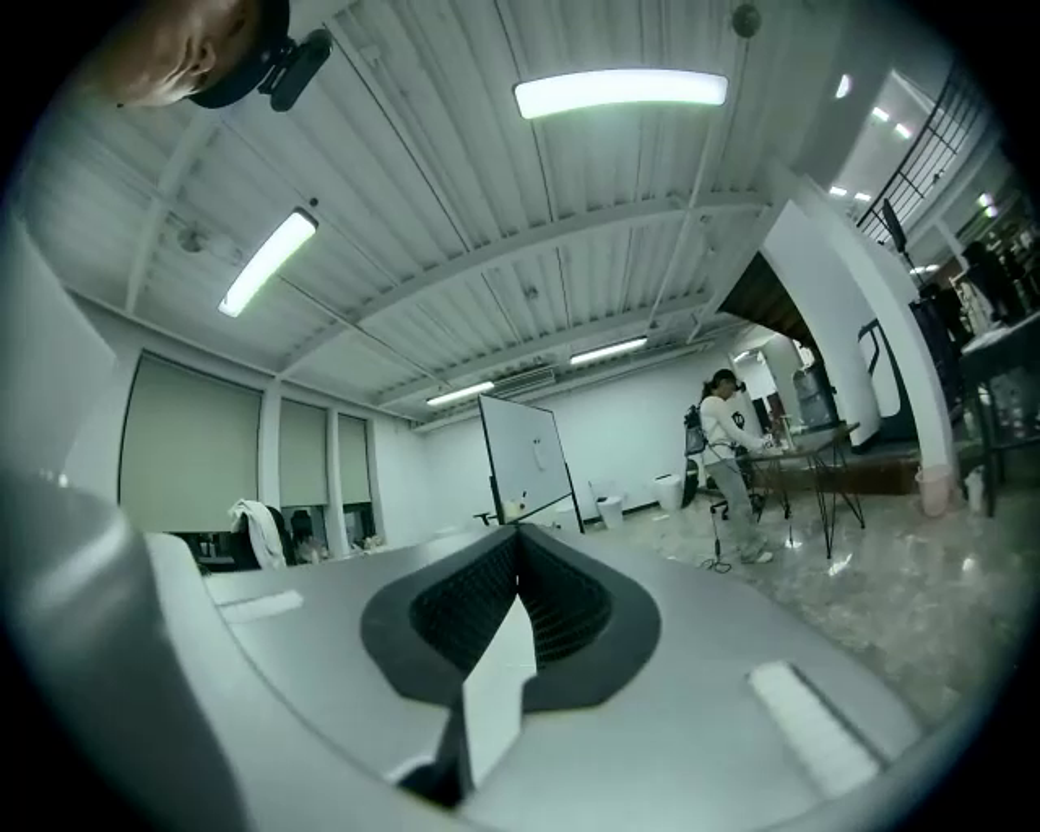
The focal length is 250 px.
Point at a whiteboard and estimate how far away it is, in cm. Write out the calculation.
Pixel: (525, 455)
Opposite edges: (517, 404), (537, 511)
Span in pixels = √((537 - 517)² + (511 - 404)²) = 109 px
True span ≈ 90.0 cm
Distance from the camera = focal length × true span / span in pixels = 250 × 90.0 / 109 = 206.4 cm
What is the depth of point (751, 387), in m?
4.342
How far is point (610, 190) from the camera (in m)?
1.508
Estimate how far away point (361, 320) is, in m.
2.071
